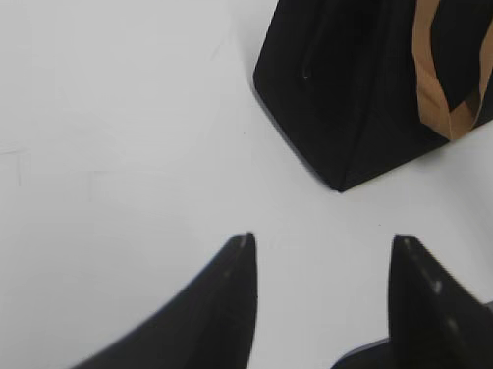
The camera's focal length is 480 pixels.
(1) Left of the end effector or right of it, where's the bag located at (405,36)?
Solution: right
(2) What's the approach-axis offset to the bag located at (405,36) from the fingertips?
Solution: 24.9 cm
(3) which way in the cam pic up or down so the jaws face the bag located at (405,36)
Solution: up
